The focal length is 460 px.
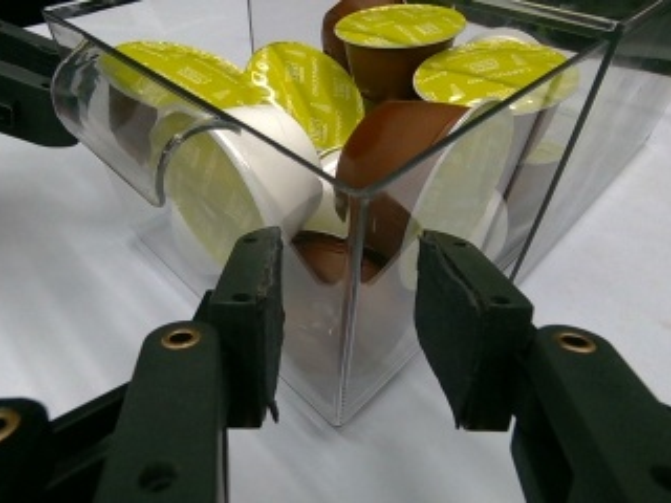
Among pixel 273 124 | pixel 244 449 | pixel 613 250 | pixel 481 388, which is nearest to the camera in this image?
pixel 481 388

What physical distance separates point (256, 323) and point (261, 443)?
9.8cm

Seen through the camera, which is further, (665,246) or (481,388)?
(665,246)

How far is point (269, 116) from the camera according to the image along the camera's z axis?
0.12 metres

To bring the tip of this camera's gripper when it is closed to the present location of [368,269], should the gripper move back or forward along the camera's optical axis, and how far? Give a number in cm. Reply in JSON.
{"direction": "back", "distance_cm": 2.8}

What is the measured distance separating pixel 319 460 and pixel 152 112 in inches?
4.58

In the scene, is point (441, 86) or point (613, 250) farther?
point (613, 250)

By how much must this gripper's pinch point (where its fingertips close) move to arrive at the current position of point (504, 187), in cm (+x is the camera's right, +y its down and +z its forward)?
(3.8, -2.2, 0.1)

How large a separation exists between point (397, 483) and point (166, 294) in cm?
11.8

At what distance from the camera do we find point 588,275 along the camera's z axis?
211 mm

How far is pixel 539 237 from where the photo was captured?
0.18 metres

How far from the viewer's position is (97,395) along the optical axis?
0.526 ft

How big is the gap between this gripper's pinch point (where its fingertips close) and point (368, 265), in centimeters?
2.9

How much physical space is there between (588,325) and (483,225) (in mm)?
103

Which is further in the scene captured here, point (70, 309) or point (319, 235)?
point (70, 309)

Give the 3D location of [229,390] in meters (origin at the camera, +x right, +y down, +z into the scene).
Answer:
(-0.017, 0.022, 0.072)

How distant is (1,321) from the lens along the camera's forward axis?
7.16 inches

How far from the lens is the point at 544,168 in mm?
133

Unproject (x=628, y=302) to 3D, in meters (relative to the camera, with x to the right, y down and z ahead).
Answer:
(0.125, 0.022, 0.201)

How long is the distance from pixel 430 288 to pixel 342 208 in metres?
0.03

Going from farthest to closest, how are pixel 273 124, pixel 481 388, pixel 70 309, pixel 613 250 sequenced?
pixel 613 250, pixel 70 309, pixel 273 124, pixel 481 388

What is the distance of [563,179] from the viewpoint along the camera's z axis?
0.516ft

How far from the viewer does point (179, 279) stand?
7.86 inches

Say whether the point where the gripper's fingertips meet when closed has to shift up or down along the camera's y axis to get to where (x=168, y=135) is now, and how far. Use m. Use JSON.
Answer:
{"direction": "up", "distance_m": 0.036}

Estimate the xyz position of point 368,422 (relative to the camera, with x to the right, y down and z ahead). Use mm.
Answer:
(11, 59, 157)

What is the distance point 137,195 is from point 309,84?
83 mm

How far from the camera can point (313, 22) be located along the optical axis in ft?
0.73
